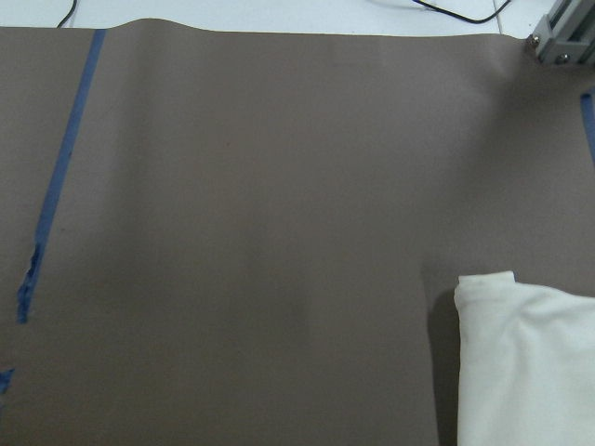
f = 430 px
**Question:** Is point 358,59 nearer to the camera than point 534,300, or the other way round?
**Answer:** point 534,300

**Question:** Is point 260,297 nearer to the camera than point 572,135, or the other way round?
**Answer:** point 260,297

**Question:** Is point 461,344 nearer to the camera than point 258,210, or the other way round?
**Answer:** point 461,344

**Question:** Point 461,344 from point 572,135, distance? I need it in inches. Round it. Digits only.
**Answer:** 8

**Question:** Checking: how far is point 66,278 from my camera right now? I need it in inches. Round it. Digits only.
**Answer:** 11

